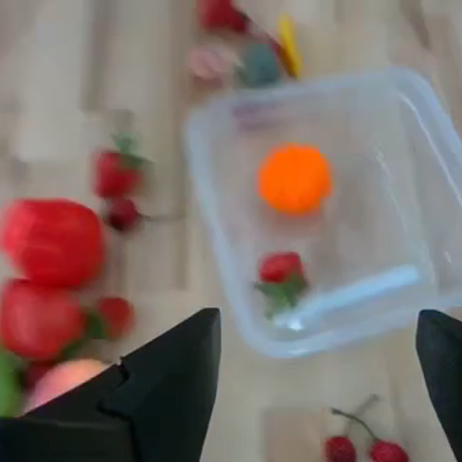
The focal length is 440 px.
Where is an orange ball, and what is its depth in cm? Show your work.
Position in the image: (294, 178)
Edge pixels: (257, 180), (331, 180)
Span in pixels = 331 - 257 = 74 px
Physical span ≈ 5.1 cm
Depth = focal length · physical span / span in pixels = 440 · 5.1 / 74 = 30.3 cm
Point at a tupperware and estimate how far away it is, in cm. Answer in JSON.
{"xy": [315, 341], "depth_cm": 23.3}
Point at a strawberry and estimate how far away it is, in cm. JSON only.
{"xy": [279, 268], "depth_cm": 28.3}
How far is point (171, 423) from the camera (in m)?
0.072
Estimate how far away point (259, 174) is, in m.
0.311
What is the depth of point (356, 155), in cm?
35.7
